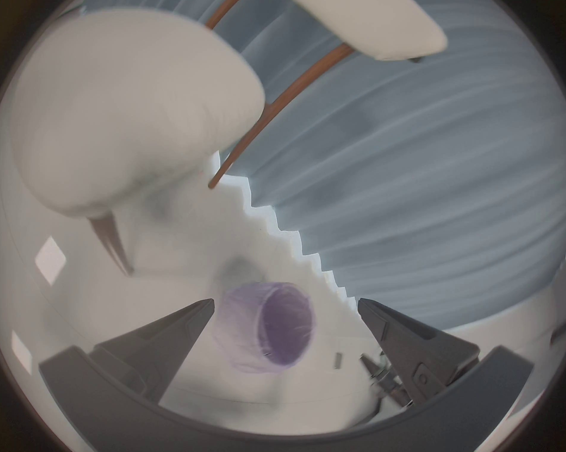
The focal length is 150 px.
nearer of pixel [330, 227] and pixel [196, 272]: pixel [196, 272]
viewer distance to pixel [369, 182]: 47 cm
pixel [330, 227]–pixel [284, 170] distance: 36 cm
